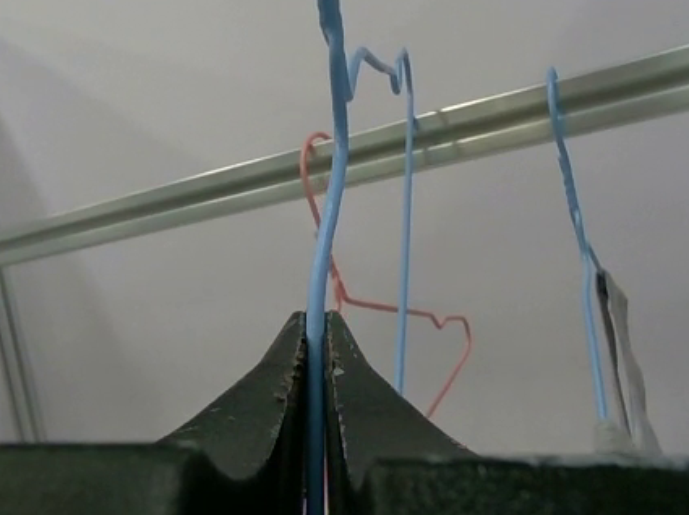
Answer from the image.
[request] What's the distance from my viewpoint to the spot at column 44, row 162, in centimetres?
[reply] ~91.4 centimetres
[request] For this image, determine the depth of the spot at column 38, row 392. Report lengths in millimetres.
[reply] ~988 millimetres
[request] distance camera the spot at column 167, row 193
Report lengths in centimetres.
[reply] ~44.2 centimetres
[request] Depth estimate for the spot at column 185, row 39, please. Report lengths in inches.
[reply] ~31.1 inches
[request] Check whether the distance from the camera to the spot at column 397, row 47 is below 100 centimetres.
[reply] Yes
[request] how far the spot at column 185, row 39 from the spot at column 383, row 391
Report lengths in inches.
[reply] ~30.7 inches
